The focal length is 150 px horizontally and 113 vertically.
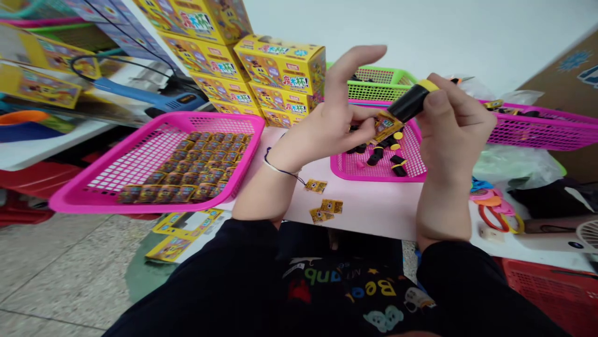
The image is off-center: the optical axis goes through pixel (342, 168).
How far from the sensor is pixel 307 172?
43.4 cm

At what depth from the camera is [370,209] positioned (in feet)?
1.224

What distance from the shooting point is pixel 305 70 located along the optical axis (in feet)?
1.015

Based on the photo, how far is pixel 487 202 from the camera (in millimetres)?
405

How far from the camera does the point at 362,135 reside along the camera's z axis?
6.42 inches

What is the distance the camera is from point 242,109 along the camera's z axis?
0.470 m

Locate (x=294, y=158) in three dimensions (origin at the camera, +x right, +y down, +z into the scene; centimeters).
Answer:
(-5.2, -1.4, 16.2)

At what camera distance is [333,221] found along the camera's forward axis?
34.3 cm

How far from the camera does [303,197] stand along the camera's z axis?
1.222 feet

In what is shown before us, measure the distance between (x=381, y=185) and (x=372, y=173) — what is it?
5.3cm

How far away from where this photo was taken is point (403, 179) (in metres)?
0.322

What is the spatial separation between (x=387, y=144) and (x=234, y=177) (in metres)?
0.432

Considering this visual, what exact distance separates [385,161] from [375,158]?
0.211ft

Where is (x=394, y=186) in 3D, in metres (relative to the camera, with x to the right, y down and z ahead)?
(0.148, 0.067, 0.425)

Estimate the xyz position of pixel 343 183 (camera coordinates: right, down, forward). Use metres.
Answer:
(0.003, 0.053, 0.414)

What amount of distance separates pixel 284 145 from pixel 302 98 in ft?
0.995
